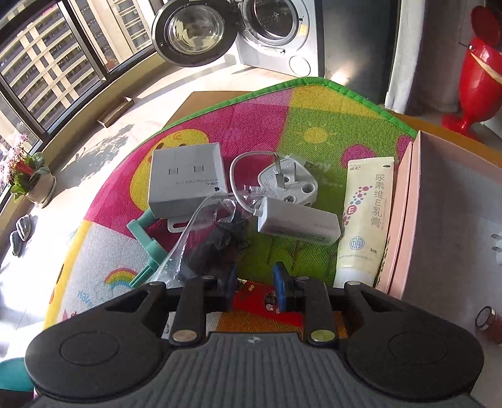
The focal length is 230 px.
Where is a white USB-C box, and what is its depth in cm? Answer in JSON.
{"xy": [185, 182], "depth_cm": 19.2}
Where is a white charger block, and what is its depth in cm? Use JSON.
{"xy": [297, 224], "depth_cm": 15.7}
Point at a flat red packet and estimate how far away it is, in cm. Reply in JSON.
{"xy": [260, 301], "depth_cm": 16.6}
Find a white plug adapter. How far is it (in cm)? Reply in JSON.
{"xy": [288, 184], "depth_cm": 18.6}
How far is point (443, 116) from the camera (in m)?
0.840
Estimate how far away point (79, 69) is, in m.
1.213
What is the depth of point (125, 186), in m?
0.247
